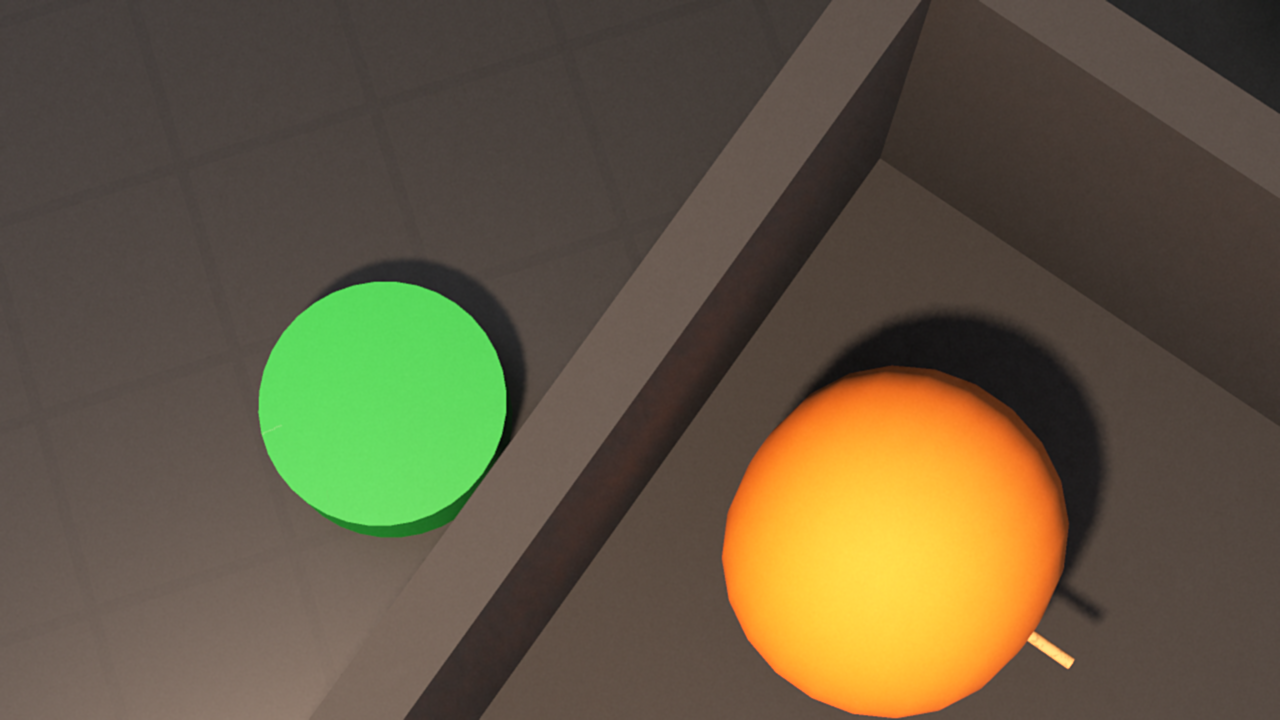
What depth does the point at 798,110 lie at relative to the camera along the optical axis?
1.352 feet

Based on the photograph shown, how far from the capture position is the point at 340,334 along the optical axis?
0.506 m

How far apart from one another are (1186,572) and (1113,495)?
0.023 metres

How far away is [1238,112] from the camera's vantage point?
0.411 metres

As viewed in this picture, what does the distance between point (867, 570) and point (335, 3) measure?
0.194m

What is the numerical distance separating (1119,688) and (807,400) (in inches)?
3.95

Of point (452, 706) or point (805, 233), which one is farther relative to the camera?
point (805, 233)

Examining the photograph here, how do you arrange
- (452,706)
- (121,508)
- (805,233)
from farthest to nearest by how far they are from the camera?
(121,508) → (805,233) → (452,706)

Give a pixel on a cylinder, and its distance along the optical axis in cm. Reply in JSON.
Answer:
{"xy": [385, 408], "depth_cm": 50.3}

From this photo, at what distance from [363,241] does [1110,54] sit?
0.190m

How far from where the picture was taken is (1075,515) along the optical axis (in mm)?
515

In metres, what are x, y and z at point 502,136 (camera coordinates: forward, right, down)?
(0.536, -0.031, -0.051)

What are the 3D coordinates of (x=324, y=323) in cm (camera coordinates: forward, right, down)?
(50.6, -6.8, -0.8)

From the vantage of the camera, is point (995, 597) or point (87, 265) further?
point (87, 265)

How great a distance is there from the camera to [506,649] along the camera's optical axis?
1.539 feet

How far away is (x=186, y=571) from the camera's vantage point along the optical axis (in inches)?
20.38

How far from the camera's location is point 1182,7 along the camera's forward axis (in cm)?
54.1

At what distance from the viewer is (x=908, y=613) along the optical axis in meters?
0.445
